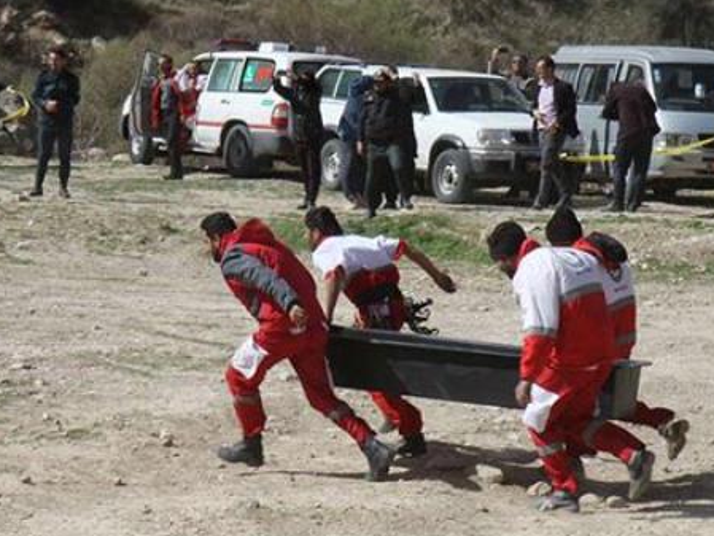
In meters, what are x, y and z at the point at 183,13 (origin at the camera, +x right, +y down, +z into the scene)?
(-4.42, -6.49, 51.75)

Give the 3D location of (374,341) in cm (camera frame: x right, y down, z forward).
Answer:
(9, 36, 1000)

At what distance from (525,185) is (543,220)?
299 centimetres

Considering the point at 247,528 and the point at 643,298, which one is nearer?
the point at 247,528

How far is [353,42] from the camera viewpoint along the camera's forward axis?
142ft

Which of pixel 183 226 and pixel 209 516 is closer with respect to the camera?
pixel 209 516

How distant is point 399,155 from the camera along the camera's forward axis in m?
20.9

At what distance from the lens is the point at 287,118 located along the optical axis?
26.2 metres

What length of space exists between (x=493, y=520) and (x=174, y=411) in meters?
2.92

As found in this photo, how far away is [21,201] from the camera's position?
22.1m

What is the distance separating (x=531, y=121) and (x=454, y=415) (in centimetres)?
1282

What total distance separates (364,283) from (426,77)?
14.7m

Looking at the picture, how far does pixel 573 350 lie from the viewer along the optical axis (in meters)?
9.14

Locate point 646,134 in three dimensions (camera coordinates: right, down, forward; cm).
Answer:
(308, -142, 2170)

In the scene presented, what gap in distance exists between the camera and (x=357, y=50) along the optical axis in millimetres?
42269

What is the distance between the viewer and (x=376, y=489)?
9744 mm

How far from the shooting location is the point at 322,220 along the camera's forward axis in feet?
33.8

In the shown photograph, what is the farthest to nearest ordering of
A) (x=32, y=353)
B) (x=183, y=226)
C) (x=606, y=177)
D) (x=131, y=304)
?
(x=606, y=177)
(x=183, y=226)
(x=131, y=304)
(x=32, y=353)

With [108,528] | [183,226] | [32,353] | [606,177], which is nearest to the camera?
[108,528]

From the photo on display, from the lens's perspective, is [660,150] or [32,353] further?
[660,150]

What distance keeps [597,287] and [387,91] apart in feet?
38.0

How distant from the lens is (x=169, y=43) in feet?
150

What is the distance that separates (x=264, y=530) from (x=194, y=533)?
310 millimetres
